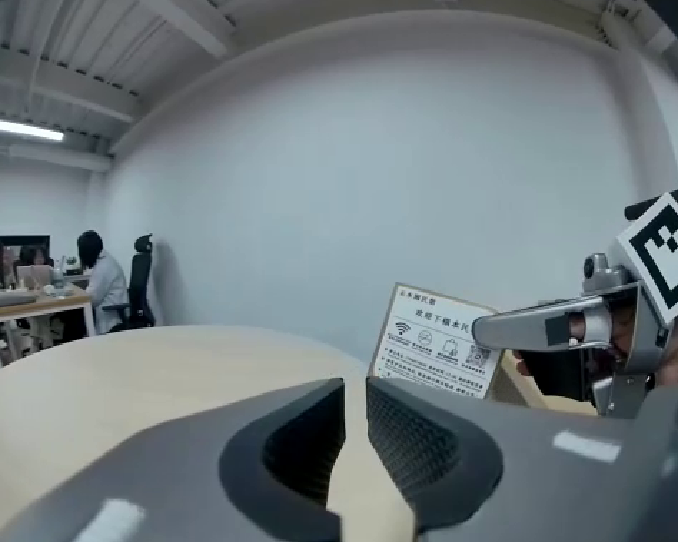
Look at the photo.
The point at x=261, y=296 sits 1.36 meters from the camera.
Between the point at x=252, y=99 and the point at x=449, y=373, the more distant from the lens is the point at x=252, y=99.
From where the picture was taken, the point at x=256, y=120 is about 1.29 meters away.
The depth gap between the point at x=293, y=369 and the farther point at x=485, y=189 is 0.42 meters.
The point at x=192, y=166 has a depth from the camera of 1.52 meters.
